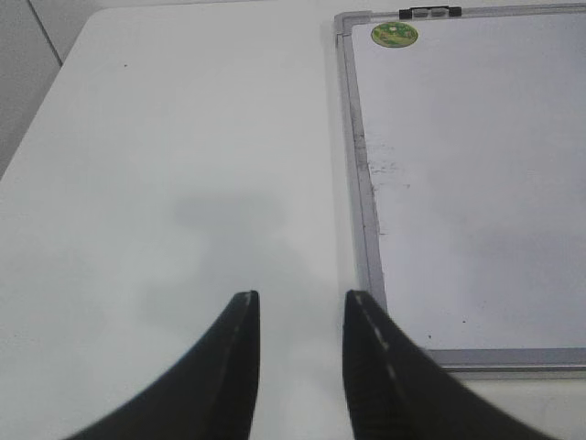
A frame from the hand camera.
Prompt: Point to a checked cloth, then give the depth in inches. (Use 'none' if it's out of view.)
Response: none

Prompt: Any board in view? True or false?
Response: true

